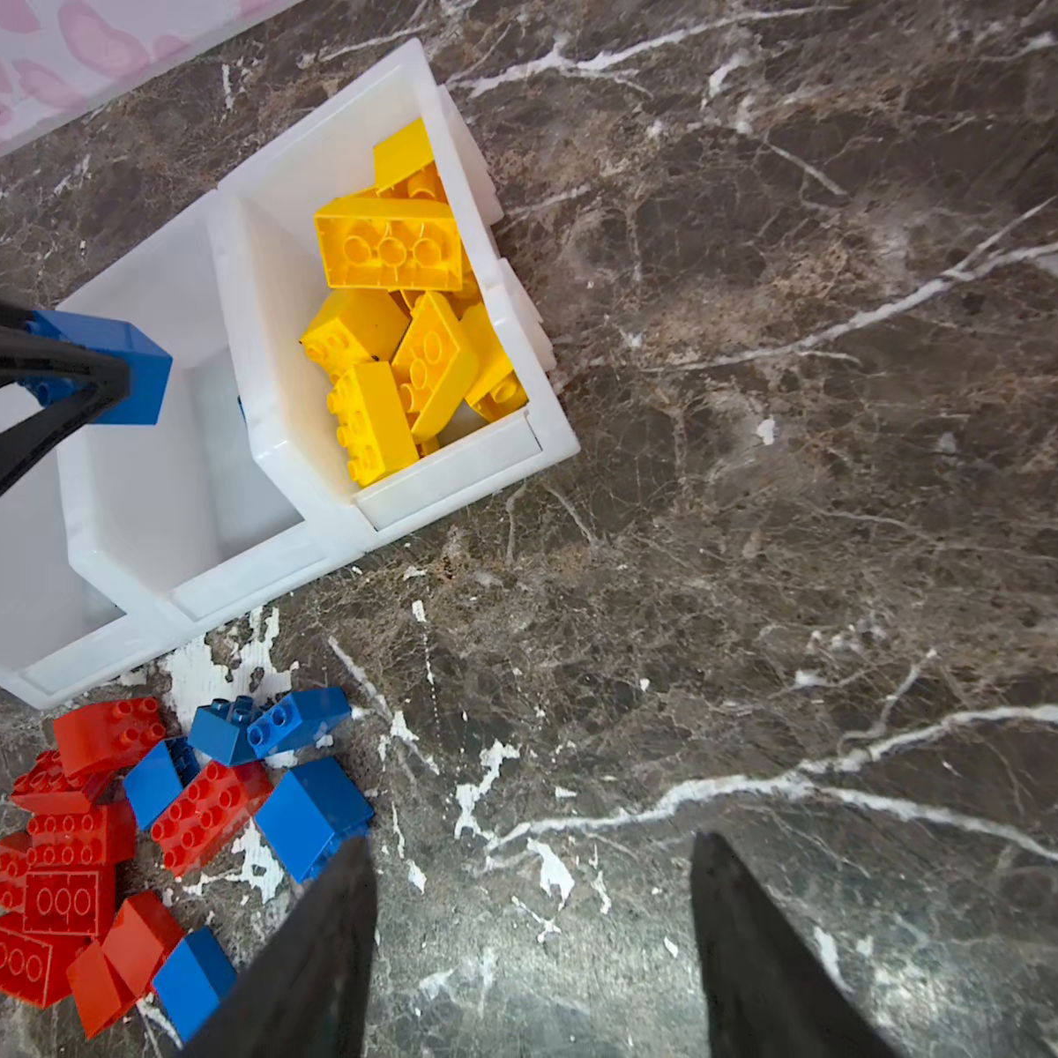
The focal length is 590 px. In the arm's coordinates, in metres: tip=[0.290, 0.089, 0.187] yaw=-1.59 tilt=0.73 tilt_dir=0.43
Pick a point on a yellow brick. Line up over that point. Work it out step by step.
Yellow brick: at (371, 435)
Where the gripper would land: (674, 728)
Gap right in the image ≈ -0.123 m
Gap up in the image ≈ 0.120 m
Image right, in the arm's axes = (cos(yaw), sin(yaw)) = (cos(-1.59), sin(-1.59)) = (-0.019, -1.000)
Image up, in the arm's axes = (-sin(yaw), cos(yaw)) = (1.000, -0.019)
Move = gap right · image right + gap up · image up = -0.123 · (-0.019, -1.000) + 0.120 · (1.000, -0.019) = (0.122, 0.121) m
Target = tip + move = (0.290, 0.089) + (0.122, 0.121) = (0.412, 0.210) m
Distance to move = √(0.122² + 0.121²) = 0.172 m
Already lined up (within 0.02 m)? 0.172 ≥ 0.02, so no
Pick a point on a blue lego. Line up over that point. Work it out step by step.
Blue lego: at (313, 813)
Where the gripper would land: (674, 728)
Gap right in the image ≈ -0.165 m
Gap up in the image ≈ -0.042 m
Image right, in the arm's axes = (cos(yaw), sin(yaw)) = (cos(-1.59), sin(-1.59)) = (-0.019, -1.000)
Image up, in the arm's axes = (-sin(yaw), cos(yaw)) = (1.000, -0.019)
Move = gap right · image right + gap up · image up = -0.165 · (-0.019, -1.000) + (-0.042) · (1.000, -0.019) = (-0.039, 0.166) m
Target = tip + move = (0.290, 0.089) + (-0.039, 0.166) = (0.251, 0.255) m
Distance to move = √((-0.039)² + 0.166²) = 0.171 m
Already lined up (within 0.02 m)? 0.171 ≥ 0.02, so no
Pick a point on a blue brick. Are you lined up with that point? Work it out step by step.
Blue brick: at (307, 714)
Where the gripper would land: (674, 728)
Gap right in the image ≈ -0.171 m
Gap up in the image ≈ 0.001 m
Image right, in the arm's axes = (cos(yaw), sin(yaw)) = (cos(-1.59), sin(-1.59)) = (-0.019, -1.000)
Image up, in the arm's axes = (-sin(yaw), cos(yaw)) = (1.000, -0.019)
Move = gap right · image right + gap up · image up = -0.171 · (-0.019, -1.000) + 0.001 · (1.000, -0.019) = (0.004, 0.171) m
Target = tip + move = (0.290, 0.089) + (0.004, 0.171) = (0.294, 0.260) m
Distance to move = √(0.004² + 0.171²) = 0.171 m
Lined up (within 0.02 m)? 0.171 ≥ 0.02, so no
